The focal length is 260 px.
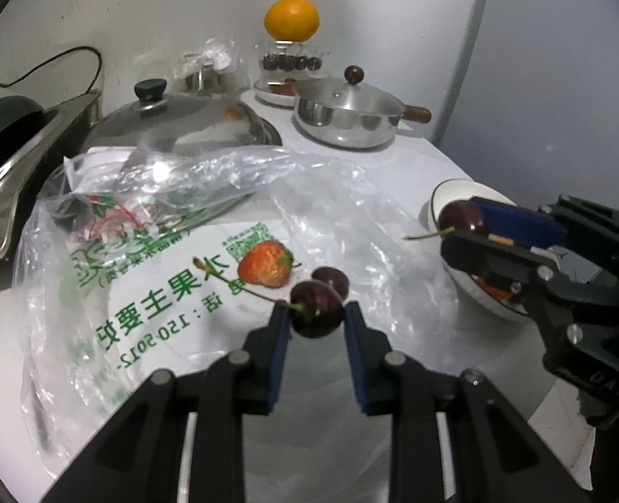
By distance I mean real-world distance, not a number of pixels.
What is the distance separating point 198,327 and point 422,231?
0.172 m

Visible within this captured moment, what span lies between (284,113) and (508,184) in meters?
0.459

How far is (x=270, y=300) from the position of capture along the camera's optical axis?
0.180m

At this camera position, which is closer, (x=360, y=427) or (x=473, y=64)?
(x=360, y=427)

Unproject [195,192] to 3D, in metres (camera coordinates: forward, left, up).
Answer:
(0.184, 0.088, 0.045)

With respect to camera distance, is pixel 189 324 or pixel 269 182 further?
pixel 269 182

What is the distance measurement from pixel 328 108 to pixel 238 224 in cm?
18.0

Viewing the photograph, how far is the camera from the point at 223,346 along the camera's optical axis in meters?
0.154

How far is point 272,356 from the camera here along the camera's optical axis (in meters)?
0.081

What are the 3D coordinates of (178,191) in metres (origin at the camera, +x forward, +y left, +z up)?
(0.179, 0.101, 0.045)

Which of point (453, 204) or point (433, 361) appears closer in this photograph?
point (453, 204)

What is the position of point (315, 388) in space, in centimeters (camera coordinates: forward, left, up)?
(14.4, -0.3, -8.4)

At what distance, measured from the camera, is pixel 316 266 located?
0.200 m

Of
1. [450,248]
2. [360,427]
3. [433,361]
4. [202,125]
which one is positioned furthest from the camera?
[202,125]

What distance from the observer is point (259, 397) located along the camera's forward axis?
0.067m

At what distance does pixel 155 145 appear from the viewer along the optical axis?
0.213m

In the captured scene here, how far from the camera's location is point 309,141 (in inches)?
13.40

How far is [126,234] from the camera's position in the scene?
0.589 ft

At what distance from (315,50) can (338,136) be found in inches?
8.30

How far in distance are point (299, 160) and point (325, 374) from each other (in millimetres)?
152

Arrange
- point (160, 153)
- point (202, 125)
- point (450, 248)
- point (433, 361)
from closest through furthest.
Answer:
point (450, 248) < point (433, 361) < point (160, 153) < point (202, 125)

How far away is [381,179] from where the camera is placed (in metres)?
0.299

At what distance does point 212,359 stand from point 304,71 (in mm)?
447
